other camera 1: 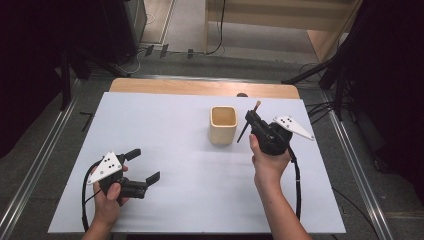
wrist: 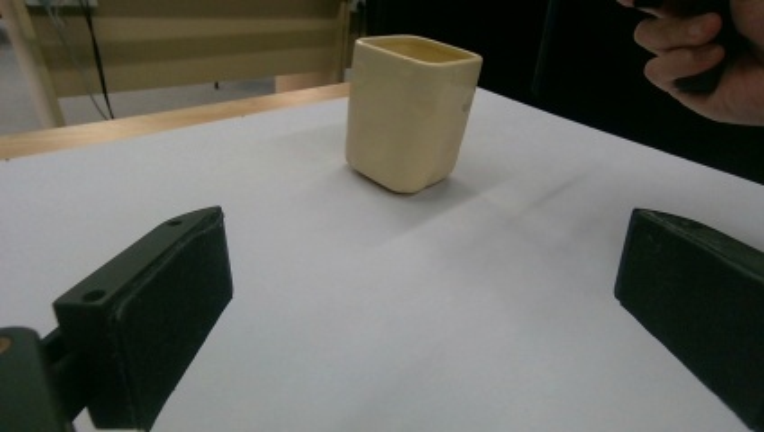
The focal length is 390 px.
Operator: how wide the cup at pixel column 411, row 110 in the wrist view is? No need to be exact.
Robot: 102 mm
